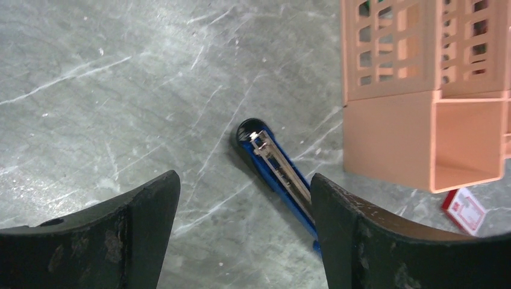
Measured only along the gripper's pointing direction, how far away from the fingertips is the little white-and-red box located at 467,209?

2.4 inches

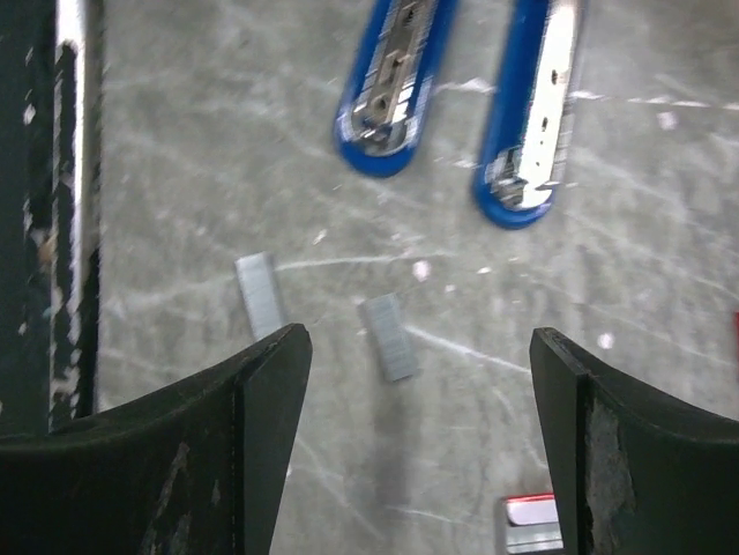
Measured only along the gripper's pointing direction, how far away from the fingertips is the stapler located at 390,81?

4.0 inches

